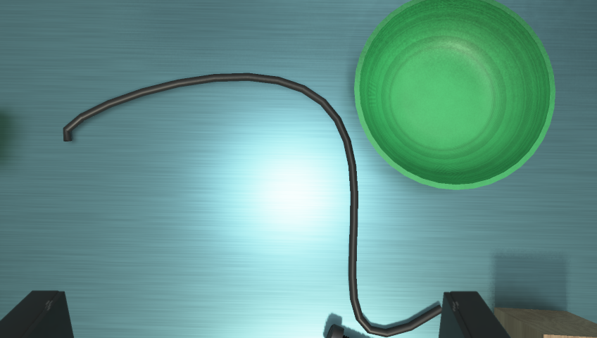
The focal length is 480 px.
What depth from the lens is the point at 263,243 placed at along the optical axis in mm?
305

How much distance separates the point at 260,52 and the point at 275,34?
0.015 m

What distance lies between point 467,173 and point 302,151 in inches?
3.99

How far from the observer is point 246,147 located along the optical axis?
30.9 centimetres

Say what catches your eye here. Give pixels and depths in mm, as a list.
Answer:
- bowl (455, 91): 307 mm

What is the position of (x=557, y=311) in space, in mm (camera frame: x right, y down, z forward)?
(161, 88, 299)

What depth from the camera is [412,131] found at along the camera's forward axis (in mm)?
306

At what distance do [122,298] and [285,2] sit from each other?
8.51 inches

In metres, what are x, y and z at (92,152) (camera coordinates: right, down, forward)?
(-0.132, -0.011, 0.309)

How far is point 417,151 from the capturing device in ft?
0.987

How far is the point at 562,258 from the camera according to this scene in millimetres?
304

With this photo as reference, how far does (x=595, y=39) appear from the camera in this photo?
313mm

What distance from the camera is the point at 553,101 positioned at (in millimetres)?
280

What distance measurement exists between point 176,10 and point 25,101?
0.372 feet

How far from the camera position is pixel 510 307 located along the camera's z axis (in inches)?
11.91
